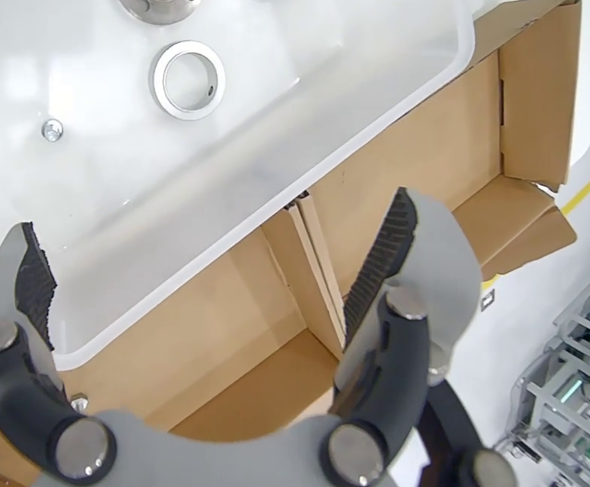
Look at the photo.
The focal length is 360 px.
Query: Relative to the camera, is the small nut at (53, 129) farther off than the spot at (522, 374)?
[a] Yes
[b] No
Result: b
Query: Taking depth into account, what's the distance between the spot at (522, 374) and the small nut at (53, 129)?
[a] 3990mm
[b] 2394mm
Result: a
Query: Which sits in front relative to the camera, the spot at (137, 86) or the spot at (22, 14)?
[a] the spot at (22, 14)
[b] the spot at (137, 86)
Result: a
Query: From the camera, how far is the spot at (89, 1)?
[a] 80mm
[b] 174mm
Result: b
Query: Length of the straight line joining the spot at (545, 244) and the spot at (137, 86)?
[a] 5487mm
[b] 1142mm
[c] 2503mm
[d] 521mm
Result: d
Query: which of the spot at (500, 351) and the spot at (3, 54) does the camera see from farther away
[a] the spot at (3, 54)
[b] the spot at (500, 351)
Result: b
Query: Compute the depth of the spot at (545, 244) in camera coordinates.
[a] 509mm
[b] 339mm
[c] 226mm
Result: a
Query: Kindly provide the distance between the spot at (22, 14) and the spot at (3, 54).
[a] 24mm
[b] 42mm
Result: a
